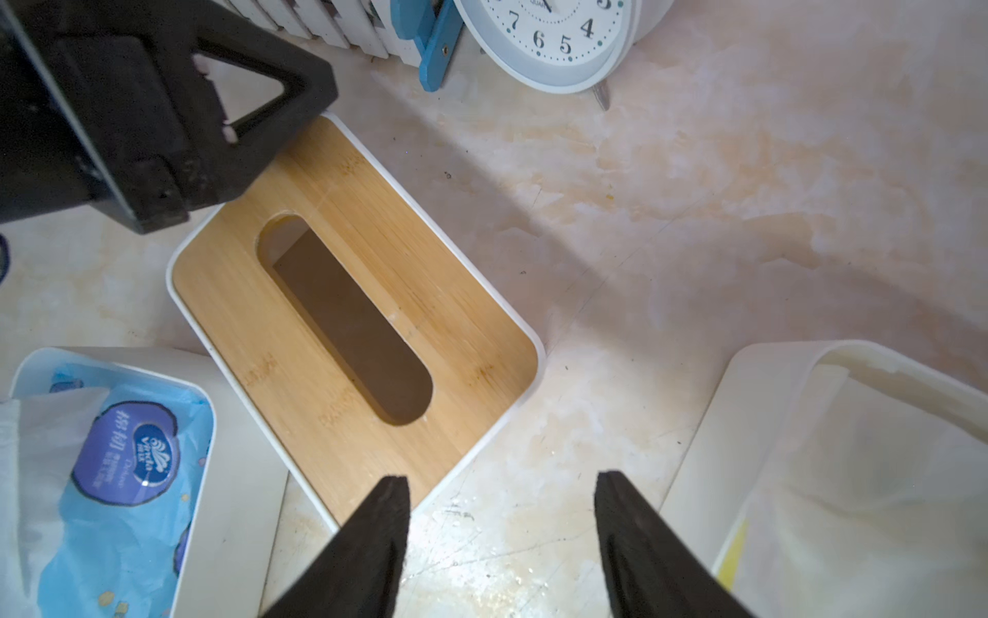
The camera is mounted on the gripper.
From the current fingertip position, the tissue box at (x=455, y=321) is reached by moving 1.8 centimetres left, 1.5 centimetres up and 6.8 centimetres forward.
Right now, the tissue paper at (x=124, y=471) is 19.2 centimetres from the gripper tips.
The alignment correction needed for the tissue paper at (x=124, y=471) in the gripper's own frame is 17.8 centimetres left and 5.2 centimetres down.
